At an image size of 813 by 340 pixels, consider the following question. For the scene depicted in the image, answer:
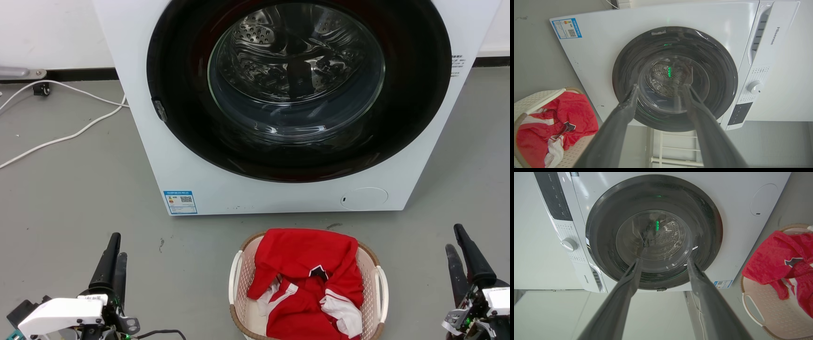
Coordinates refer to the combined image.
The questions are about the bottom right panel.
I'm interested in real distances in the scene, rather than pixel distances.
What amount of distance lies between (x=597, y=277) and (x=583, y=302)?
3.520 ft

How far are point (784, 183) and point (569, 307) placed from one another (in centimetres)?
192.2

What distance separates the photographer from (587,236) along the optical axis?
1.230ft

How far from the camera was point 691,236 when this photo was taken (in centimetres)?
44.8

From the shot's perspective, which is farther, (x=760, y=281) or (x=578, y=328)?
(x=578, y=328)

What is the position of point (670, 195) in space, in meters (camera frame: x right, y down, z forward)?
(0.023, -0.170, 0.327)

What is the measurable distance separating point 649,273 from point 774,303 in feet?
1.677

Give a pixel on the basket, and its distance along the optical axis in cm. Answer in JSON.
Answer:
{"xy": [771, 309], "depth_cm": 39.6}

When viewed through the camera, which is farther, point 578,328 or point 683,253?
point 578,328

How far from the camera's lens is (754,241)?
52.7 centimetres

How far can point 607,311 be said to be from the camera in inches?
2.50

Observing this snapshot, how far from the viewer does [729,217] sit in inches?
17.43

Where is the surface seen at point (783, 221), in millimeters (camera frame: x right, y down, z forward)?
(467, -126, 418)

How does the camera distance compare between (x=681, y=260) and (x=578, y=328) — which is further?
(x=578, y=328)

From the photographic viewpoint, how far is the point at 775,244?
1.054 feet

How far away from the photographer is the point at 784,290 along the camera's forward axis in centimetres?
39.1

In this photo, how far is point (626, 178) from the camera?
0.330 metres

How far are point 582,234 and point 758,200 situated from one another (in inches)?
26.53
